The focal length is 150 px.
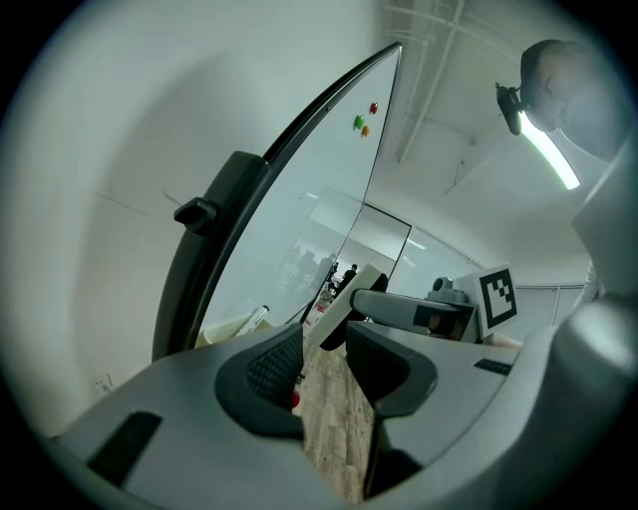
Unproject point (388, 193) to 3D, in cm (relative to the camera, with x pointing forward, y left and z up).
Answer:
(246.8, -121.2, 103.9)

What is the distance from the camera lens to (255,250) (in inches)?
6.47

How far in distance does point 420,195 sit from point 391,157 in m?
0.88

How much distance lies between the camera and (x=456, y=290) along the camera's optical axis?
0.445 feet

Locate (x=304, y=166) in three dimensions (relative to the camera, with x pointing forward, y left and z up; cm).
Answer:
(17.0, 1.9, 10.4)

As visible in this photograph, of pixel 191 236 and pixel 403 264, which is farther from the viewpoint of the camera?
pixel 403 264

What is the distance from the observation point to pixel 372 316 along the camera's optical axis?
5.15 inches

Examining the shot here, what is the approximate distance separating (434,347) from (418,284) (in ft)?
8.34

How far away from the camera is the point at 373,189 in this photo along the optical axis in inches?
99.95

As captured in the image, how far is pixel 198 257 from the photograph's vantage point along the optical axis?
89mm

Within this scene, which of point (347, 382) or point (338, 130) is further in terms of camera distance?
point (347, 382)

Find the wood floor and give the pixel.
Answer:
[335, 438]

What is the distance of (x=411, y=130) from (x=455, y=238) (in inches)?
76.49

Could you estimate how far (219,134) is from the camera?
69 mm

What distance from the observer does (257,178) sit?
99 mm

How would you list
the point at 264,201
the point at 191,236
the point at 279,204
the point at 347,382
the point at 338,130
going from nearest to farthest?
the point at 191,236 < the point at 264,201 < the point at 279,204 < the point at 338,130 < the point at 347,382

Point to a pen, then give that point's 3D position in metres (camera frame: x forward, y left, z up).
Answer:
[251,319], at (0.209, 0.106, -0.104)

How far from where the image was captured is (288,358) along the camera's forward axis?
0.253 ft

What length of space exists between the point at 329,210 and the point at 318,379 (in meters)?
1.75
